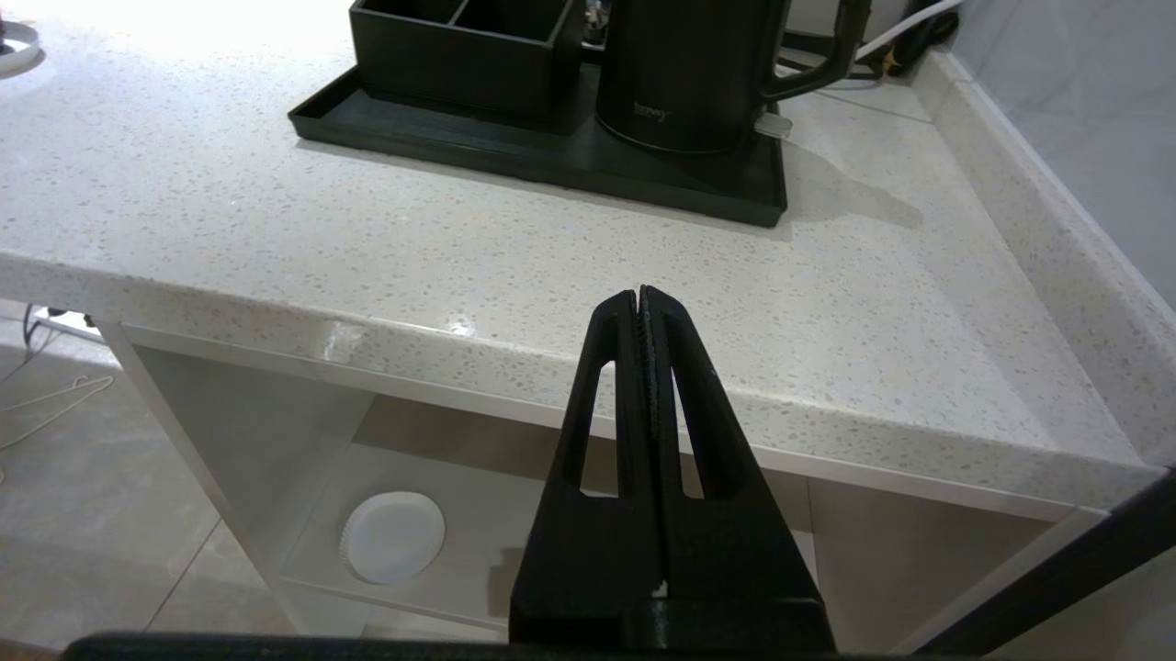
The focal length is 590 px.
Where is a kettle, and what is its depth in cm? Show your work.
Pixel: (692, 84)
Edges: (601, 77), (842, 77)
Span in pixels = 842 - 601 = 241 px
True span ≈ 17.8 cm
Depth = focal length × true span / span in pixels = 590 × 17.8 / 241 = 43.6 cm
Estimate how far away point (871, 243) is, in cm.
40.2
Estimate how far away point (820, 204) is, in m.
0.433
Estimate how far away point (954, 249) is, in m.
0.411
